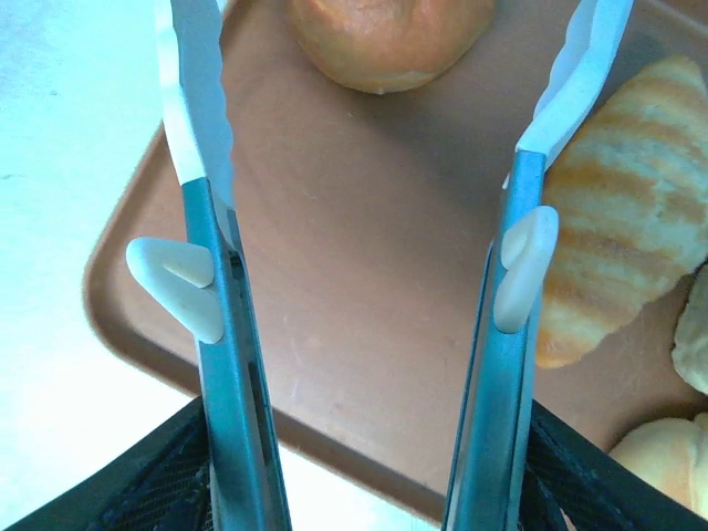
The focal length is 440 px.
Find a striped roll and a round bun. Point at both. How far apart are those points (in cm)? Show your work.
Striped roll: pixel (620, 199), depth ≈ 15.9 cm
Round bun: pixel (387, 38), depth ≈ 16.4 cm
Offset across the image ≈ 10.6 cm
Depth offset = 16.4 − 15.9 = 0.5 cm
Total distance = √(offset across the image² + depth offset²) = √(10.6² + 0.5²) = 10.6 cm
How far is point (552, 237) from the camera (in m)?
0.073
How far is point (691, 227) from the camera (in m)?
0.157
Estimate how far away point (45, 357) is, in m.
0.199
